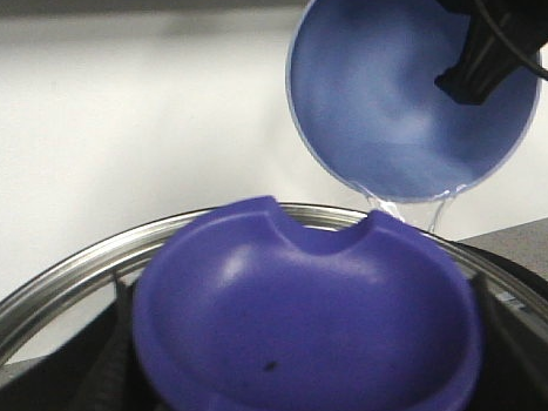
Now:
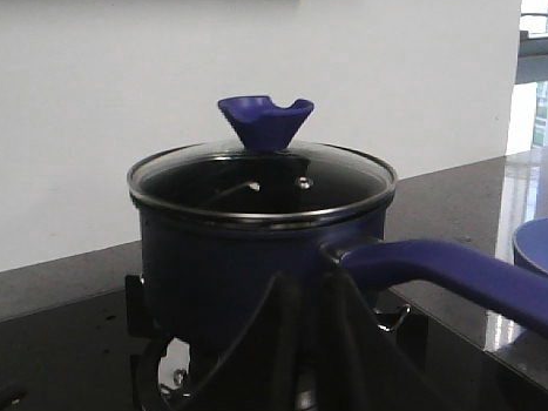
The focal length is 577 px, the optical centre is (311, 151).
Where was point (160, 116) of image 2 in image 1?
[280, 169]
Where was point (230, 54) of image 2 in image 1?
hidden
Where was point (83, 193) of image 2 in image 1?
hidden
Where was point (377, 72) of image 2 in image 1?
hidden
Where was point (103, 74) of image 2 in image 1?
[224, 128]
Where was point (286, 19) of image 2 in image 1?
hidden
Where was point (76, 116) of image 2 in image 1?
[195, 173]
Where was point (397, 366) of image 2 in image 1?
on the gripper
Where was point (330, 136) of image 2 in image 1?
hidden
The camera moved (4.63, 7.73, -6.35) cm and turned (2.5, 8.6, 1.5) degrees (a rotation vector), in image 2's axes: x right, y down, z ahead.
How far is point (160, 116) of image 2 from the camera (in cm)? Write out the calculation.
Same point in image 1: (280, 169)
Lens distortion: small
Corrected for the turn = (280, 169) rotated by (-2.5, -8.6, -1.5) degrees = (192, 197)
Parallax in y = 197 - 116 = 81 px
Pixels from centre = 197 - 151 = 46 px
Depth = (focal length · move down - pixels from centre · move ahead) / parallax = (577 · 7.73 - 46 · (-6.35)) / 81 = (4460.21 - (-292.1)) / 81 = 4752.31 / 81 = 58.7 cm
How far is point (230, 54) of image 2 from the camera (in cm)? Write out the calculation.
Same point in image 1: hidden, so can't triangulate
Depth by eye ≈ 61.7 cm
